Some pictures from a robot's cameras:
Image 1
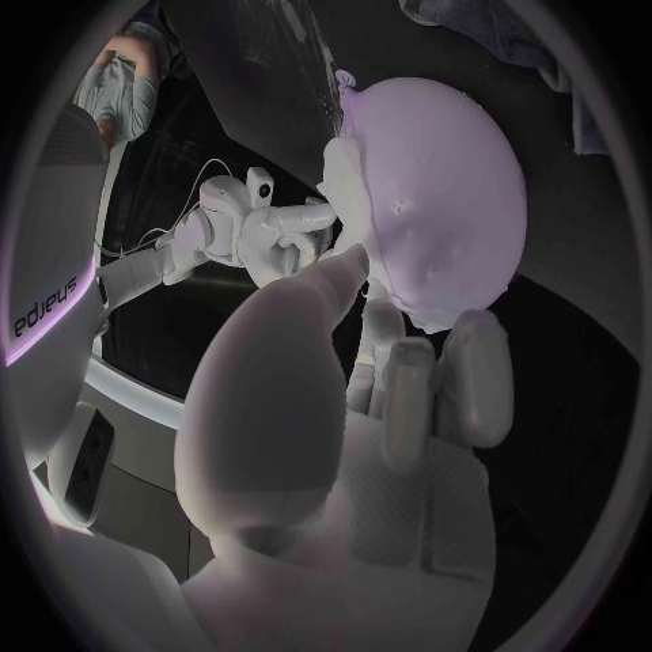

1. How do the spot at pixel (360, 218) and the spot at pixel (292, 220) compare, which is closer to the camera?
the spot at pixel (360, 218)
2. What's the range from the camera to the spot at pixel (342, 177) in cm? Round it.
around 11 cm
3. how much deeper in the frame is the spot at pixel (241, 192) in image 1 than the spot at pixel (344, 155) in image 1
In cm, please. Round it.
around 12 cm
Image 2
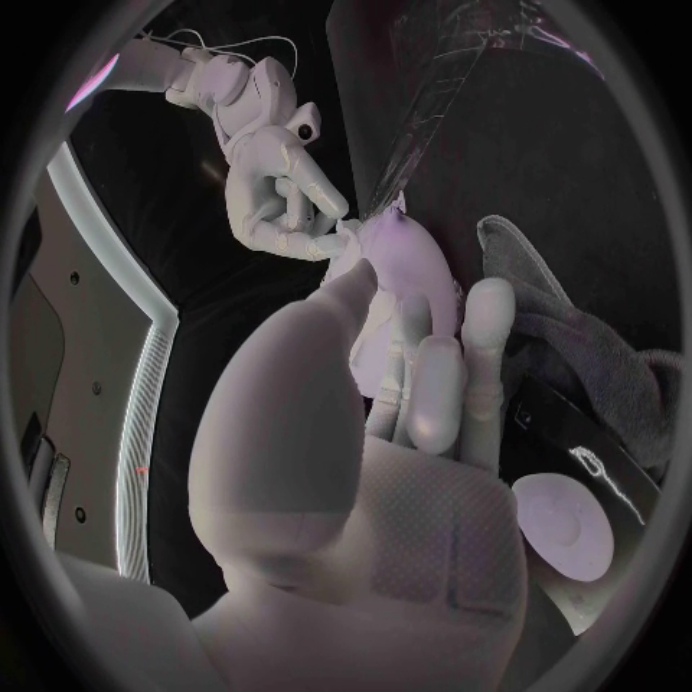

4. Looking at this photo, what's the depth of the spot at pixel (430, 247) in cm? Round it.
around 16 cm
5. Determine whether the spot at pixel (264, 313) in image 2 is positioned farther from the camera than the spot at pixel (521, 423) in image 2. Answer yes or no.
yes
